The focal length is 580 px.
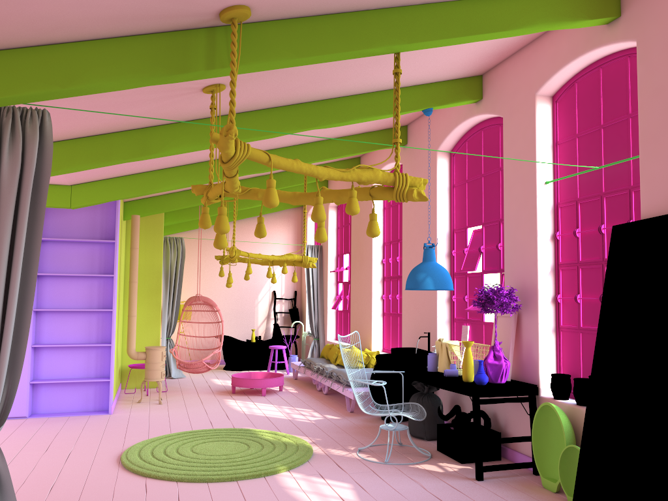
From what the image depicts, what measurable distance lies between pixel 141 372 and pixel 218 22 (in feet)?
25.3

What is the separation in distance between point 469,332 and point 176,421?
3.86 m

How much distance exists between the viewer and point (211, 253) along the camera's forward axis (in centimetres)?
1366

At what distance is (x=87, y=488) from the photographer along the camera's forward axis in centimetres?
479

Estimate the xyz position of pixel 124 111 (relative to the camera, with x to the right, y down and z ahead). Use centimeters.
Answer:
(-174, -121, 481)

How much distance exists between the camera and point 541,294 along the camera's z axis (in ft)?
18.0

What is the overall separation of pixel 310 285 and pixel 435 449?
6.52 meters

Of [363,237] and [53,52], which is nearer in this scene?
[53,52]

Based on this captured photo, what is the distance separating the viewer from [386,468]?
5.45 metres

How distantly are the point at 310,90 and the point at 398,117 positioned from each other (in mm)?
1670

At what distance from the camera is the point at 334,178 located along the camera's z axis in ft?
12.6

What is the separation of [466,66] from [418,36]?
2.15 m

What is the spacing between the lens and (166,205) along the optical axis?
368 inches

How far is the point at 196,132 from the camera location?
18.2ft

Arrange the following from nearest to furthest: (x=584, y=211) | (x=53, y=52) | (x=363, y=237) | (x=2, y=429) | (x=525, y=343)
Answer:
(x=53, y=52), (x=584, y=211), (x=525, y=343), (x=2, y=429), (x=363, y=237)

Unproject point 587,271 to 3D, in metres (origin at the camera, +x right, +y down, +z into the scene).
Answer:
(2.26, 0.13, 5.15)

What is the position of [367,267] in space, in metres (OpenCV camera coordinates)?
(0.57, 0.18, 9.86)

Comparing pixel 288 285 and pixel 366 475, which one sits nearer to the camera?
pixel 366 475

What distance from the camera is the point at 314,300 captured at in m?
12.5

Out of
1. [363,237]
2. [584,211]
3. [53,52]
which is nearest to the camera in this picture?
[53,52]

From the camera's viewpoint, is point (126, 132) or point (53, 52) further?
point (126, 132)

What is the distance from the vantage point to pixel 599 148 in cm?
506

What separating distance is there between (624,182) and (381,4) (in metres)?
2.51
